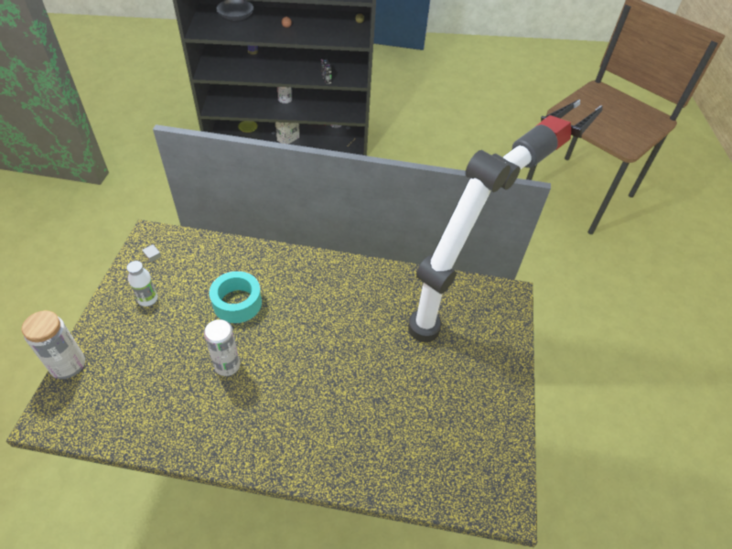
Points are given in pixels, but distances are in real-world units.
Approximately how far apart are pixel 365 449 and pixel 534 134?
72.9 cm

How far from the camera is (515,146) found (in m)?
1.229

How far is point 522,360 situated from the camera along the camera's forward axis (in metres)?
1.249

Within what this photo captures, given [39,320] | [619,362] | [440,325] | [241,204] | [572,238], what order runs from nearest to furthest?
[39,320] < [440,325] < [241,204] < [619,362] < [572,238]

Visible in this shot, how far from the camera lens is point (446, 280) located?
1.107 metres

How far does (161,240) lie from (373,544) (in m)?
1.136

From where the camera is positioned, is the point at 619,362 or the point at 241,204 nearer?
the point at 241,204

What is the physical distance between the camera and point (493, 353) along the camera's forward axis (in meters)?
1.257

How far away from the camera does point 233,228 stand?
67.84 inches

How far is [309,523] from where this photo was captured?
72.20 inches

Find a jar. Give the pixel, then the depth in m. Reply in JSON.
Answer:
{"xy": [53, 344], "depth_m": 1.080}

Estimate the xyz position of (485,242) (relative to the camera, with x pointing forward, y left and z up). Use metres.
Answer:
(1.590, -0.329, 0.087)

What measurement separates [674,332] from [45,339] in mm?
2281

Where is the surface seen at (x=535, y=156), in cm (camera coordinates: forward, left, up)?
(120.1, -35.3, 24.5)

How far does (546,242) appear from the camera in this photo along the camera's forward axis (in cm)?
266.6

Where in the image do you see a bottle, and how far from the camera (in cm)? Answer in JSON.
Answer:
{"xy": [141, 284], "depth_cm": 123.6}

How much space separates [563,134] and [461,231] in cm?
36.8

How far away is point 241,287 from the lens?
1326mm

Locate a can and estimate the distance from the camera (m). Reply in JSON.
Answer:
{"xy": [222, 347], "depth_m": 1.105}

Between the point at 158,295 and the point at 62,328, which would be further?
the point at 158,295
